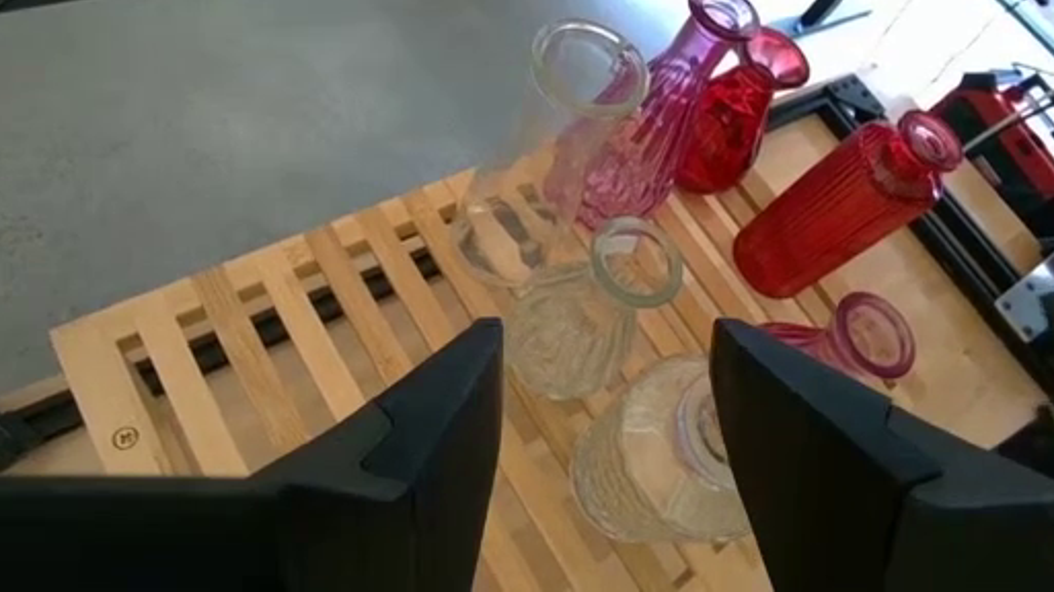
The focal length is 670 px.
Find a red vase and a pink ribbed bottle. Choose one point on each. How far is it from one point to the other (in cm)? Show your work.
Red vase: pixel (728, 128), depth ≈ 38.9 cm
Pink ribbed bottle: pixel (635, 163), depth ≈ 35.4 cm
Gap across the image ≈ 6.4 cm
Depth gap = 38.9 - 35.4 = 3.5 cm
Straight-line distance = sqrt(gap across the image^2 + depth gap^2) = sqrt(6.4^2 + 3.5^2) = 7.3 cm
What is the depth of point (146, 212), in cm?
135.8
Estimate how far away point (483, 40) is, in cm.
194.9
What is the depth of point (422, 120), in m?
1.72
